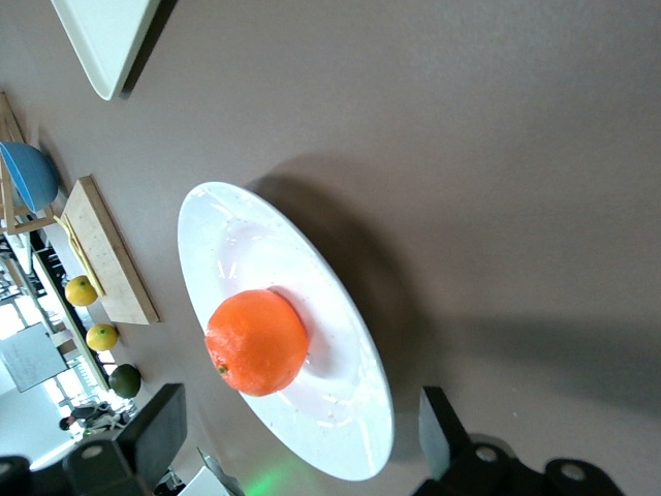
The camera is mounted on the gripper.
To grasp the plate at 240,245, the jaws have to slide left.
Aligning the TCP with the orange at 255,336 requires a shift to the left.
Looking through the wrist camera, the vertical separation between the gripper's forward line and the plate at 240,245 is 0.05 meters up.
